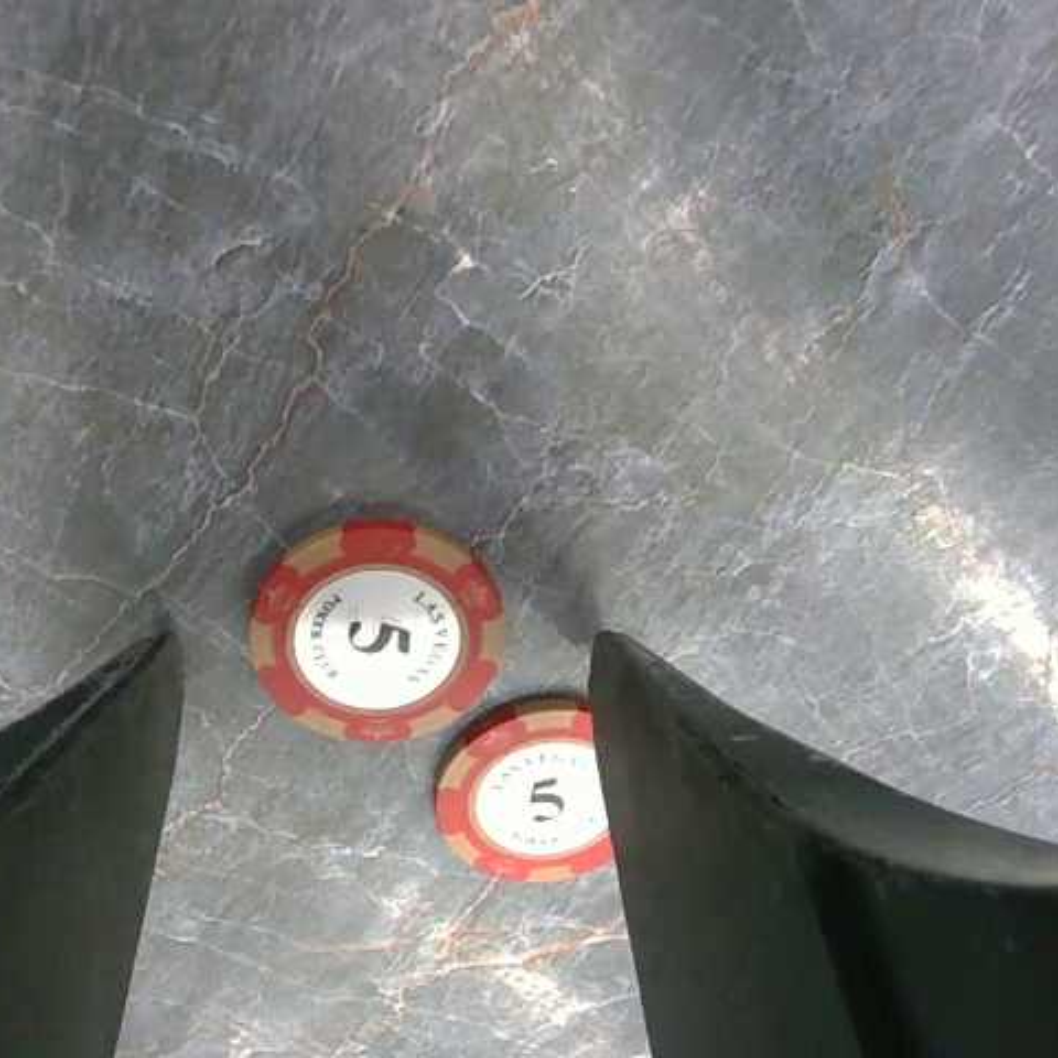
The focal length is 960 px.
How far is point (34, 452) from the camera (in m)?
0.134
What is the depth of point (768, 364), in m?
0.134
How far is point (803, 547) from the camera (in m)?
0.148
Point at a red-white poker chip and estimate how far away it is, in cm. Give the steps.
Position in the image: (378, 611)
Opposite edges: (250, 630), (505, 630)
Size in pixels = 505 − 250 = 255 px
True size ≈ 4.0 cm
Depth = focal length × true size / size in pixels = 960 × 4.0 / 255 = 15.1 cm
